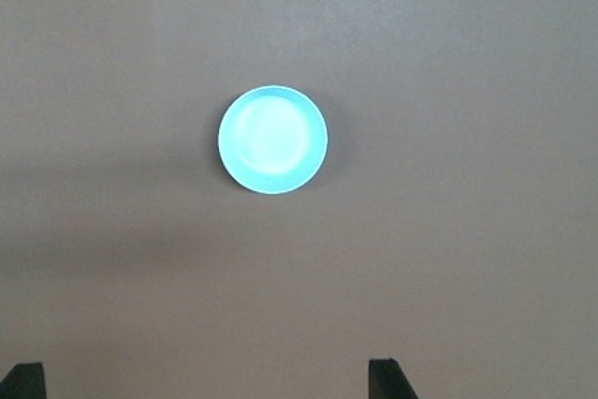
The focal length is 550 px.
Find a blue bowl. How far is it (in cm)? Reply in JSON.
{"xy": [273, 133], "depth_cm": 63.1}
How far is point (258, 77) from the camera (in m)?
0.625
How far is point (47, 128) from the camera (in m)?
0.633
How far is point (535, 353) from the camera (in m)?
0.690
